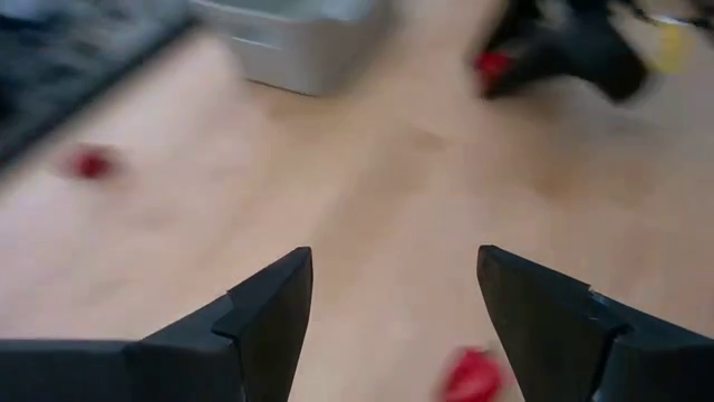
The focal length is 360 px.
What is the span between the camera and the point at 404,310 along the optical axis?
0.220 metres

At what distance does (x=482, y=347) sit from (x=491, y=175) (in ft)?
0.409

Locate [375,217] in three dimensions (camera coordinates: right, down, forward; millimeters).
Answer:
(11, 9, 261)

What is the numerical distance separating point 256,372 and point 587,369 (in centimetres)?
5.9

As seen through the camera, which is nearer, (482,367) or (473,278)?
(482,367)

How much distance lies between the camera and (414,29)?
39.2 cm

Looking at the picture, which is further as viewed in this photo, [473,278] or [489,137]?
[489,137]

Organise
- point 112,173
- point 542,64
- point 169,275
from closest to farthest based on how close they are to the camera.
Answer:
point 169,275
point 542,64
point 112,173

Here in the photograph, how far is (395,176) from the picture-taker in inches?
11.00

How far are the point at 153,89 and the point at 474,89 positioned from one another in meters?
0.332

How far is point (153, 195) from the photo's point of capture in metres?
0.298

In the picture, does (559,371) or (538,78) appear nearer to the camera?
(559,371)

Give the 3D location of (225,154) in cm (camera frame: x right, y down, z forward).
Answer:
(-11.8, -4.4, 31.6)

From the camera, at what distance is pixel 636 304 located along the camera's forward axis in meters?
0.205

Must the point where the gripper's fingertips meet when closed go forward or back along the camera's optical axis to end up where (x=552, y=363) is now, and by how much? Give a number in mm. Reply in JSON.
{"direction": "back", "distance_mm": 38}

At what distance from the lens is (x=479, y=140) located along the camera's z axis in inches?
11.40

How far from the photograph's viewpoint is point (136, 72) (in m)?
0.409

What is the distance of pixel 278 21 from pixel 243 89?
0.104 m

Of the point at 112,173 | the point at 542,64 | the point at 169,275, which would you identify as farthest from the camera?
the point at 112,173

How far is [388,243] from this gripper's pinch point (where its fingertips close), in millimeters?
138

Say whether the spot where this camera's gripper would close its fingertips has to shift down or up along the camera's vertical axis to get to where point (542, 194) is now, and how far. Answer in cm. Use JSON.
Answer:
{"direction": "up", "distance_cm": 2.6}

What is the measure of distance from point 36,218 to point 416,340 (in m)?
0.323

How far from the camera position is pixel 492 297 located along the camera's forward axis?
9.6cm

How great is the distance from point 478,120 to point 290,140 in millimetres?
161

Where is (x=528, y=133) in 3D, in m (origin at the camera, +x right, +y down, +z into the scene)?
(0.134, -0.057, 0.287)

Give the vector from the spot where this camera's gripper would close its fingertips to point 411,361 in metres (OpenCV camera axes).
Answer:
(0.019, 0.069, 0.094)

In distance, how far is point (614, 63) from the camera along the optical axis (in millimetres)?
220
